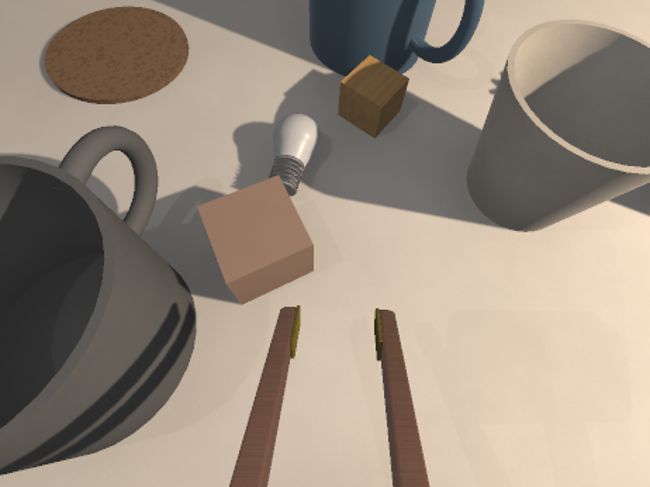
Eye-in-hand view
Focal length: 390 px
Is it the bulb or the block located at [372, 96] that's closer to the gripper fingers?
The bulb.
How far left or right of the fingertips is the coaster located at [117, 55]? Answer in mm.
150 mm left.
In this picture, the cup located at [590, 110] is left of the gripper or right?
Right.
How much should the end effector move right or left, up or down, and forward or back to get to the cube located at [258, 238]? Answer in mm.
36 mm left, 5 mm up, 44 mm forward.
